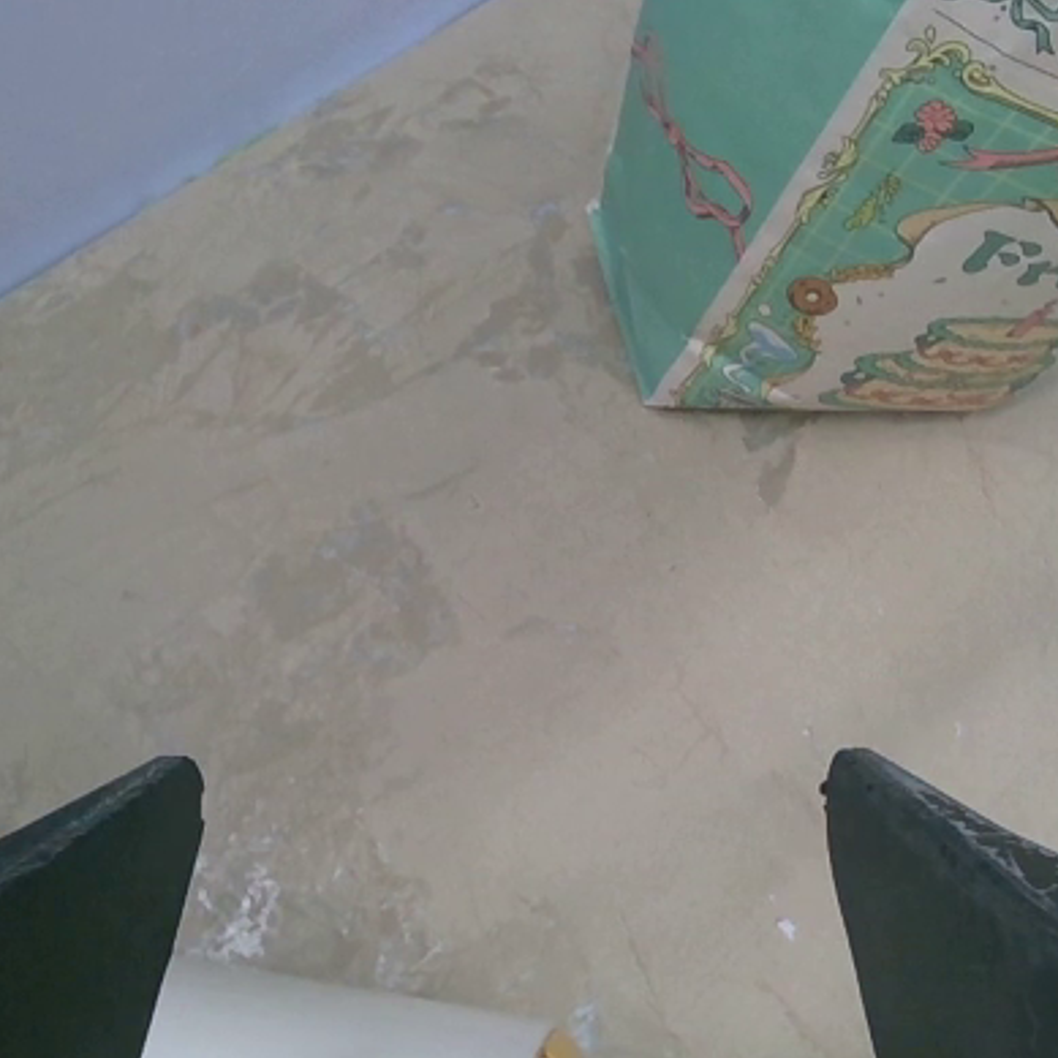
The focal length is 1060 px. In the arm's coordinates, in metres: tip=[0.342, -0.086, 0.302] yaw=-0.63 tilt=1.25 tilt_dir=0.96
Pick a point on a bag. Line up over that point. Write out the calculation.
Bag: pixel (1048, 140)
Where the gripper would land: (587, 967)
Offset right in the picture ≈ 0.144 m
Offset up in the picture ≈ 0.206 m
Picture right, in the arm's axes = (cos(yaw), sin(yaw)) = (cos(-0.63), sin(-0.63)) = (0.808, -0.589)
Picture up, in the arm's axes = (-sin(yaw), cos(yaw)) = (0.589, 0.808)
Move = offset right * picture right + offset up * picture up = 0.144 * (0.808, -0.589) + 0.206 * (0.589, 0.808) = (0.238, 0.082) m
New position = tip + move = (0.342, -0.086) + (0.238, 0.082) = (0.580, -0.004) m
Length of the move = sqrt(0.238^2 + 0.082^2) = 0.252 m
Already lined up (within 0.02 m)? 0.252 >= 0.02, so no
